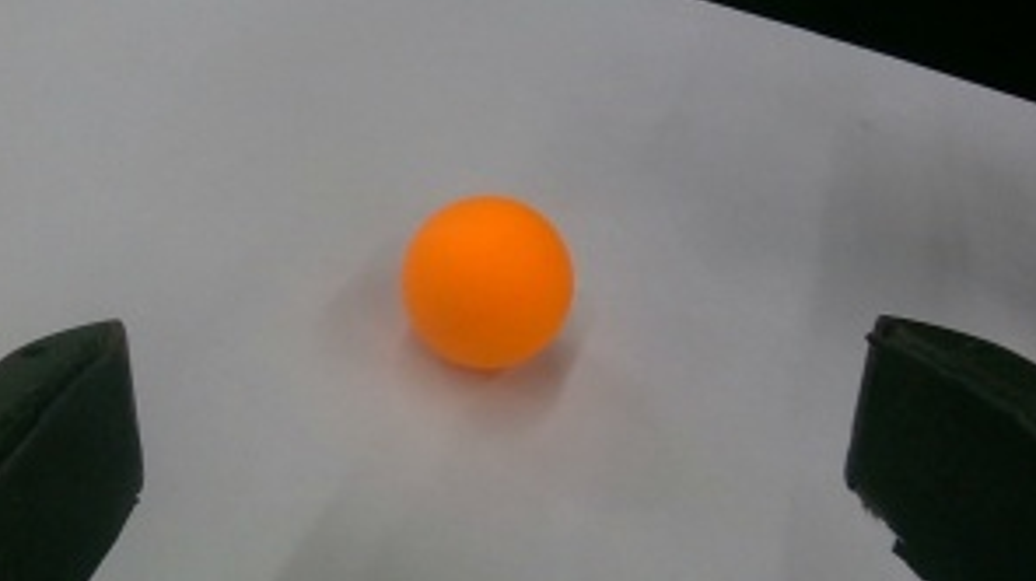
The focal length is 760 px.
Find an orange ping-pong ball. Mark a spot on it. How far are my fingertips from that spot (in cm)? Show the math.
Where the fingertips would meet: pixel (481, 351), depth ≈ 11.4 cm
Orange ping-pong ball: pixel (484, 274), depth ≈ 16.1 cm
Forward = object depth - fingertip depth = 16.1 - 11.4 = 4.7 cm
Right of the fingertips ≈ 0.5 cm
Down from the fingertips ≈ -1.3 cm
Total distance = sqrt(forward^2 + right^2 + down^2) = sqrt(4.7^2 + 0.5^2 + (-1.3)^2) = 4.9 cm
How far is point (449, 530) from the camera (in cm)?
15.5
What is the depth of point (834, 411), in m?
0.194
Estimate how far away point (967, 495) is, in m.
0.069
